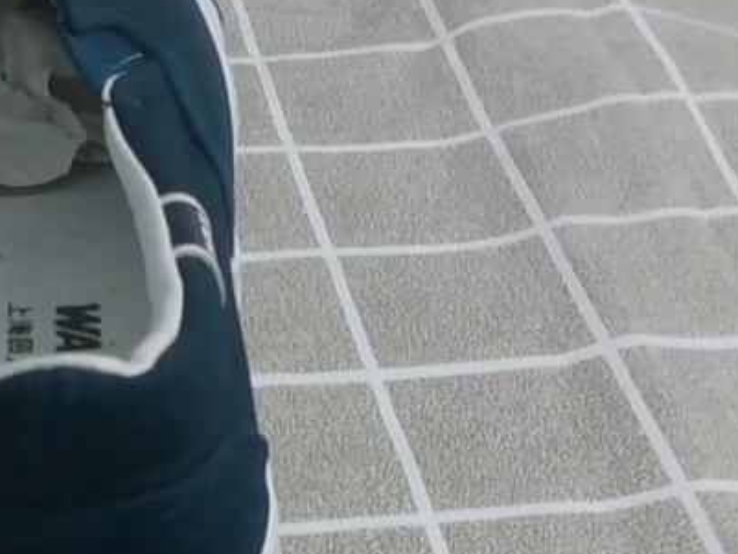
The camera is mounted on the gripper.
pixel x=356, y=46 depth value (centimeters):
43.6
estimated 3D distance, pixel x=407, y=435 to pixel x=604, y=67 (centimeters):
15.3
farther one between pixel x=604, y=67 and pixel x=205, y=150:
pixel x=604, y=67
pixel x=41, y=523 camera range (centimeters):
21.5
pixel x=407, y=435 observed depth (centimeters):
32.3
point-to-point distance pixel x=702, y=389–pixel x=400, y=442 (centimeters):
6.5
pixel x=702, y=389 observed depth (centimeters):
34.7
